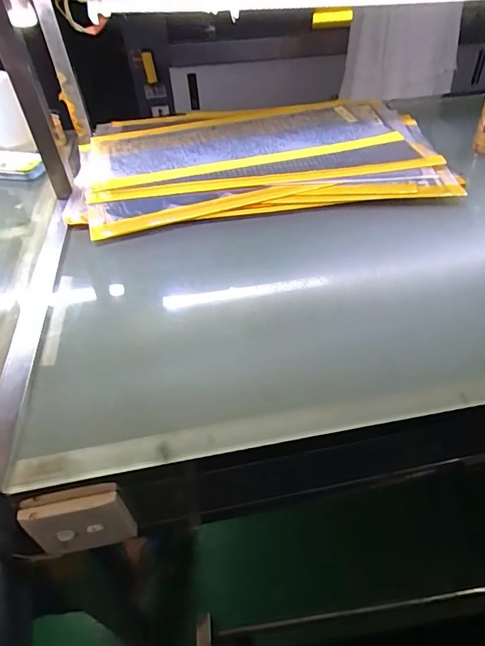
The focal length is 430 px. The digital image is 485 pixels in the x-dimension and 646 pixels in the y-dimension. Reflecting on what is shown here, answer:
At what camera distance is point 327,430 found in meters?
0.404

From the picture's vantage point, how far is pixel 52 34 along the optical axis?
2.252 feet

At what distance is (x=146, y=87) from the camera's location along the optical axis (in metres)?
1.362

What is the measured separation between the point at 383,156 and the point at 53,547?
0.779 m

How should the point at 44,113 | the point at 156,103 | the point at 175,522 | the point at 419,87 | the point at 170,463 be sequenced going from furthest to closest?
1. the point at 156,103
2. the point at 419,87
3. the point at 44,113
4. the point at 175,522
5. the point at 170,463

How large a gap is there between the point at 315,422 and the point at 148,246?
1.251ft

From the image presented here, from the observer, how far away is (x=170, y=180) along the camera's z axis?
28.17 inches

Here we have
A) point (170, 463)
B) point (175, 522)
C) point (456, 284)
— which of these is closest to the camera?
point (170, 463)

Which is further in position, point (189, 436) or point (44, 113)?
point (44, 113)

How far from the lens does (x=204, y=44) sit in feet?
4.303

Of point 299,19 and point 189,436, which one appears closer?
point 189,436

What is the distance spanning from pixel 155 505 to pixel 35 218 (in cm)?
45.6

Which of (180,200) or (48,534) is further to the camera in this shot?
(180,200)

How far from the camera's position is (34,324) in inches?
35.77

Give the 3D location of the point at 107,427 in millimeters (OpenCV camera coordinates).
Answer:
(-127, 98, 424)

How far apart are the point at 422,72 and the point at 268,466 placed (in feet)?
4.189

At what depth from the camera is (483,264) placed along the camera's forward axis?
38.42 inches

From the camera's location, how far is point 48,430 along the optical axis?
427 millimetres

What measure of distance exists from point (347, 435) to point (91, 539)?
271 mm

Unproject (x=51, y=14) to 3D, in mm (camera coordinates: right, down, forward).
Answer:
(-293, -475, 650)

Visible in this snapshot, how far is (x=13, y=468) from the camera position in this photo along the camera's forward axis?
399 mm

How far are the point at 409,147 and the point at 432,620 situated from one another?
742mm

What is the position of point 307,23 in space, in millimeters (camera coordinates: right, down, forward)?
(255, -1187, 1636)
